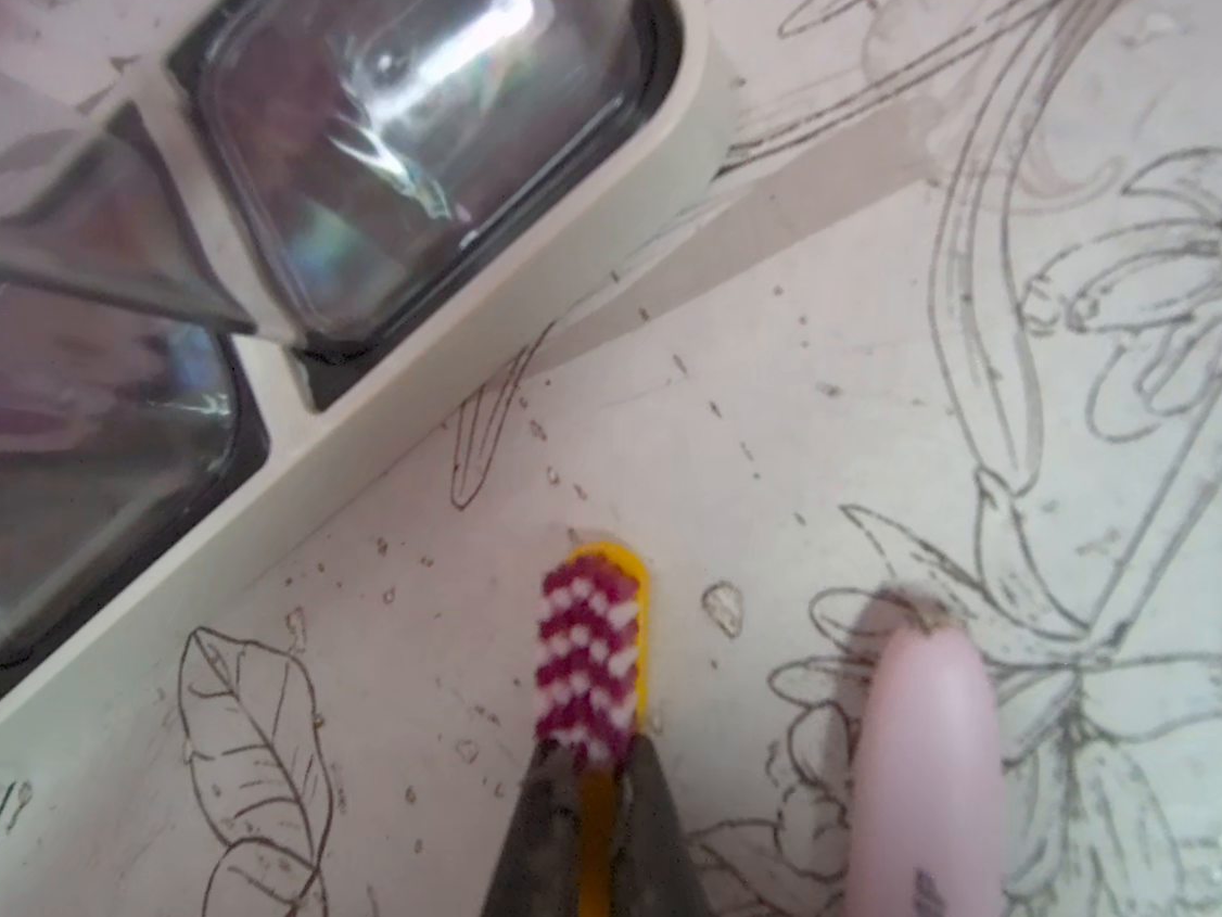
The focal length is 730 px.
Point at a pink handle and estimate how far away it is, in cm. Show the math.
Location: (928, 772)
Edges: (851, 827), (1002, 829)
Apparent size = √((1002 − 851)² + (829 − 827)²) = 151 px
Actual size ≈ 1.6 cm
Distance = focal length × actual size ÷ apparent size = 730 × 1.6 ÷ 151 = 7.7 cm
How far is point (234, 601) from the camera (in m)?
0.125
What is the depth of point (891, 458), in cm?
9.3
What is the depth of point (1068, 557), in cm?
8.5
